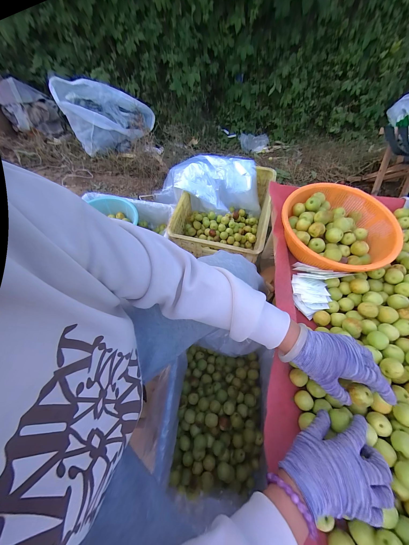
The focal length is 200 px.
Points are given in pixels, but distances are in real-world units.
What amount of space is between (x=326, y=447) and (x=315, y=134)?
2.091 metres

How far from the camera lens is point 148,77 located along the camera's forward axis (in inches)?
48.75

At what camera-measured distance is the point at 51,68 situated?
127.7 centimetres

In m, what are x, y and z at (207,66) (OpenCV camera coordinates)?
(0.019, -1.297, 1.265)

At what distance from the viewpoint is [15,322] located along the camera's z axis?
15.4 cm

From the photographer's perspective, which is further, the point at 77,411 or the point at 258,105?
the point at 258,105

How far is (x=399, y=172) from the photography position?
41.40 inches

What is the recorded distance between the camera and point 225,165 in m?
0.855

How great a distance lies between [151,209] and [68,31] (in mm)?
1336

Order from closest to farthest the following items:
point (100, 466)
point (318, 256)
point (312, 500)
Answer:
point (100, 466)
point (312, 500)
point (318, 256)

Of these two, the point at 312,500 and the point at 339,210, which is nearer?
the point at 312,500

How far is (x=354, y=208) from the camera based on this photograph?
0.555m

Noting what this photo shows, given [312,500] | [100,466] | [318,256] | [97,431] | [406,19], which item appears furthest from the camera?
[406,19]

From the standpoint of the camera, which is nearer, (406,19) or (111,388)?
(111,388)

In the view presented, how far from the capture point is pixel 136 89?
1332 mm

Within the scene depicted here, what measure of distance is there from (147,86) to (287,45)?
1.031 m

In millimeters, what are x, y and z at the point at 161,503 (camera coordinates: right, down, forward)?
(-69, 369, 322)

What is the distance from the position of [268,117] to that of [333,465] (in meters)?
2.115

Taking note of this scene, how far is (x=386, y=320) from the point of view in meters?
0.412

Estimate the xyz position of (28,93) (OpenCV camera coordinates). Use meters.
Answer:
(-1.161, -1.182, 1.327)

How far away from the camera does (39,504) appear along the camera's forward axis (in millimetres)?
153

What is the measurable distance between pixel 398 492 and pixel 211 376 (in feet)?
1.392

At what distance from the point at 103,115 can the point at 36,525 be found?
62.01 inches
